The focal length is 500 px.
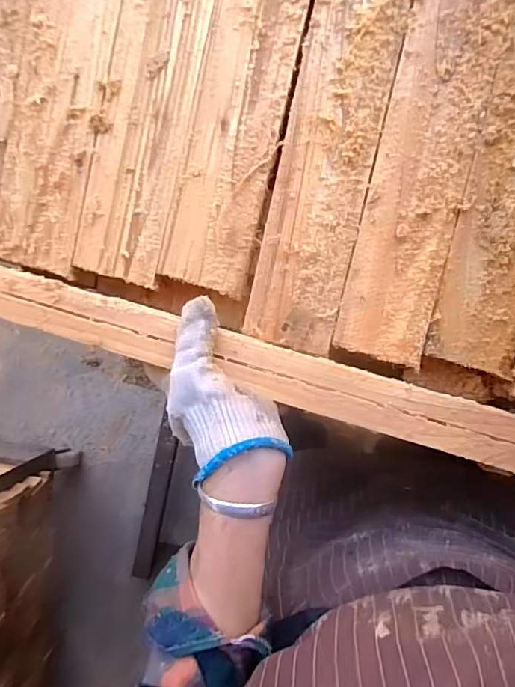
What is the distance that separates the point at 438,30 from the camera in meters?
0.370

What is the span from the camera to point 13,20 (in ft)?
1.366

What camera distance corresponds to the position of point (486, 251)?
1.230 ft

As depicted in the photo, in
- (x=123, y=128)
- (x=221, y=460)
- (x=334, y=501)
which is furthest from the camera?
(x=334, y=501)

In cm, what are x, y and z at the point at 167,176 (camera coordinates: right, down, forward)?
(-7.1, -13.4, 40.9)

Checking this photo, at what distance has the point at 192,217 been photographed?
40.7 centimetres

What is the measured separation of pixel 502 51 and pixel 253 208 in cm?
21.9

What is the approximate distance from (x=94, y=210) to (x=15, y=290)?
93 mm

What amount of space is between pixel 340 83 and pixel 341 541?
0.384 meters

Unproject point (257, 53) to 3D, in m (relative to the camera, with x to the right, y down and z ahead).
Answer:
(0.001, -0.225, 0.392)

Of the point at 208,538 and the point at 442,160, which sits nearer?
the point at 208,538

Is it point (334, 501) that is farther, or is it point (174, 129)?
point (334, 501)

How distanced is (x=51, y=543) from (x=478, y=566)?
1620mm

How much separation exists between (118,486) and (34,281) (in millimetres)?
1559

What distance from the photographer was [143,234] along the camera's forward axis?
1.368 ft

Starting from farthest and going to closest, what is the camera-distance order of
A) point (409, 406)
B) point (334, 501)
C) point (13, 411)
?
point (13, 411) → point (334, 501) → point (409, 406)

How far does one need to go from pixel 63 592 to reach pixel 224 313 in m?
1.658

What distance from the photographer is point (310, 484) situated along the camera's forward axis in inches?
23.89

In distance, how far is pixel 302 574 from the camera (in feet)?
1.408

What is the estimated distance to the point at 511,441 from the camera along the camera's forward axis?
1.170 feet

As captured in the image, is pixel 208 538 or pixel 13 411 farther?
pixel 13 411

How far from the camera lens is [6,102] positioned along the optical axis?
422 mm

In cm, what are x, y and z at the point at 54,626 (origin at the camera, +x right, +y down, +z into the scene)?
(-66.1, 93.2, 168.1)
